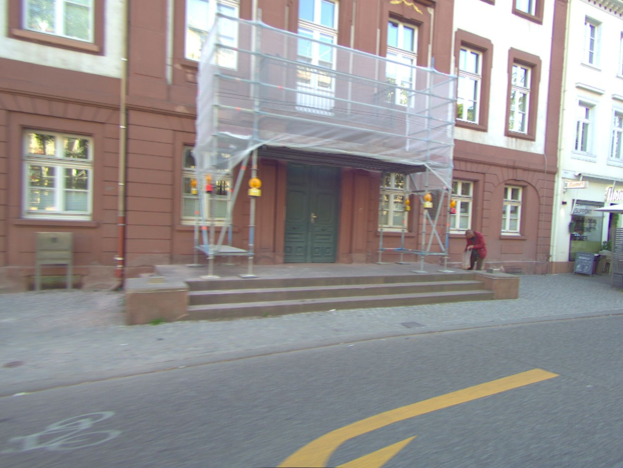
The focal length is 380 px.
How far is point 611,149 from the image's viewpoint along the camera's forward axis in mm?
16402

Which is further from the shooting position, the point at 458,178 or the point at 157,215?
the point at 458,178

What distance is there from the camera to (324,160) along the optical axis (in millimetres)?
9283

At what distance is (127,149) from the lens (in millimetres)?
7650

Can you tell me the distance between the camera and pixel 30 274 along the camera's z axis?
716 centimetres

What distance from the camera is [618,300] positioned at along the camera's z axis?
957 cm

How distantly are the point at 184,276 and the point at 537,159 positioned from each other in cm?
1294

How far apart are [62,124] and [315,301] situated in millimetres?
5892

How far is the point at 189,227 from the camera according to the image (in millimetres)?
8287

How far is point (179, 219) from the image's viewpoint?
8.38 meters

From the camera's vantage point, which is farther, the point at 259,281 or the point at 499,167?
the point at 499,167

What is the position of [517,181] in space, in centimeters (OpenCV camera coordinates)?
(716, -176, 1360)

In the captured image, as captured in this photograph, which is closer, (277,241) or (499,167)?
(277,241)

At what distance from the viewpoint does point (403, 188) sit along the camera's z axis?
10563 millimetres

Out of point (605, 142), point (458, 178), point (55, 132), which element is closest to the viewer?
point (55, 132)

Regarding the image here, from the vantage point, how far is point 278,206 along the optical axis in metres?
9.12

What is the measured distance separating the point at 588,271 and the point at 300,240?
1174 cm

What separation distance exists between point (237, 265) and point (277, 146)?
2.57m

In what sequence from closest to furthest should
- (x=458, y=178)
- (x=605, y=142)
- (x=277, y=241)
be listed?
(x=277, y=241) < (x=458, y=178) < (x=605, y=142)

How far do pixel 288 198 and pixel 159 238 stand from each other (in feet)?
10.5

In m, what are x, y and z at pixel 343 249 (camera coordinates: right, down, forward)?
(0.82, 0.38, 10.04)

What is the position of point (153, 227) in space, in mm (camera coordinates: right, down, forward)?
(-3302, -133, 7943)

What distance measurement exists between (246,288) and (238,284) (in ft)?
0.50
